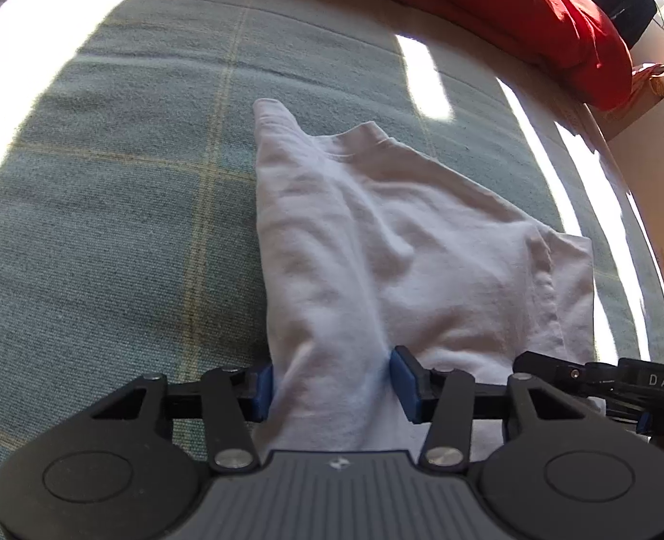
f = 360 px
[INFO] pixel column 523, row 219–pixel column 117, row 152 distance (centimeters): 25.7
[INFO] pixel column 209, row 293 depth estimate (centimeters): 15.4
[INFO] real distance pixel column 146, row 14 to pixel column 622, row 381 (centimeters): 44.2
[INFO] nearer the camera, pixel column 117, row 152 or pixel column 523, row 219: pixel column 117, row 152
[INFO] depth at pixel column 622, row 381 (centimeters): 15.5
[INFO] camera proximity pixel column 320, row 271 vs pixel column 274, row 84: pixel column 320, row 271
